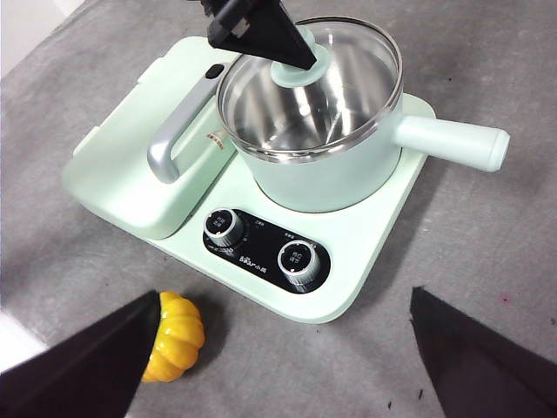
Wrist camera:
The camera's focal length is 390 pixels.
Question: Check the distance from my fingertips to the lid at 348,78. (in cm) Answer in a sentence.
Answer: Measured from the fingertips, the lid at 348,78 is 25.8 cm away.

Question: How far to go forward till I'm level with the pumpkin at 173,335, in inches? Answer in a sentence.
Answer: The approach-axis offset between the TCP and the pumpkin at 173,335 is 7.1 in.

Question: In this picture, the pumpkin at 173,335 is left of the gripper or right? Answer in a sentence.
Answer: Horizontally, the pumpkin at 173,335 is offset from the gripper to the left.

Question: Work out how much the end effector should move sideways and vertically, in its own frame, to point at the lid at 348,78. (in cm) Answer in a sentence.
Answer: To line the gripper up with the lid at 348,78 in its own frame, it should move 5.3 cm right and 5.3 cm up.

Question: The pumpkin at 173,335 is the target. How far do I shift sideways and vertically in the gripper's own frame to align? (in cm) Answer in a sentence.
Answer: To line the gripper up with the pumpkin at 173,335 in its own frame, it should move 9.9 cm left and 15.9 cm down.

